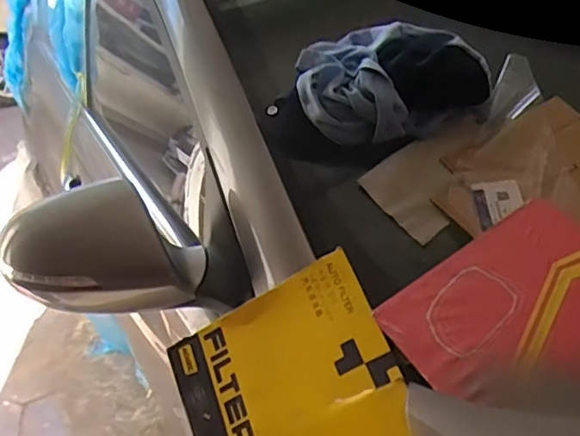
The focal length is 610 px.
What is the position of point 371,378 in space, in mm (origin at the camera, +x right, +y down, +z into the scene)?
(76, 150, 568)

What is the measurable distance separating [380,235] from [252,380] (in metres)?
0.208

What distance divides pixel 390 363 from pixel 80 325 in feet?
7.515

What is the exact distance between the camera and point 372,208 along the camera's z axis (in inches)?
27.26

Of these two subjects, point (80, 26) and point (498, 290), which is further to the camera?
point (80, 26)

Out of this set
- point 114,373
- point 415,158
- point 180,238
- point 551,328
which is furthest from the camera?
point 114,373

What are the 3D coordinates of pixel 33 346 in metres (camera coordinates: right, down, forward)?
(-1.089, 0.547, 2.587)

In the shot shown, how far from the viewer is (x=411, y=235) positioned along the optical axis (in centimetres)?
67.2

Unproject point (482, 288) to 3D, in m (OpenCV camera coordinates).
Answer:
(0.188, 0.068, 0.593)

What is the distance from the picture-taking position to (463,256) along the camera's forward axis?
617 mm

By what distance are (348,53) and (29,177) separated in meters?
1.865

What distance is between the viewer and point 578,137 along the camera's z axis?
719mm

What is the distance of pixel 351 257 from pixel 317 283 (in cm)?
4.6

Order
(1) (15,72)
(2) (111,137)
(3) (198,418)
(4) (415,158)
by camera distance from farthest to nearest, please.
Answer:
(1) (15,72), (2) (111,137), (4) (415,158), (3) (198,418)

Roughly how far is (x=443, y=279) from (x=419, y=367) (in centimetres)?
9.6

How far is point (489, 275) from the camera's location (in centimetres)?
60.0

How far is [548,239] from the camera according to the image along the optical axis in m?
0.613

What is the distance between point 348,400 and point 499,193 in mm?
284

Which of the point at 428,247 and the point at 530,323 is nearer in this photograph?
the point at 530,323

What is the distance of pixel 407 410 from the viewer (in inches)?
21.05

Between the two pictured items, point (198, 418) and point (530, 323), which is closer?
point (530, 323)

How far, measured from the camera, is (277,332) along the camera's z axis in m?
0.633

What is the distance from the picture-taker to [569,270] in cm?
59.1
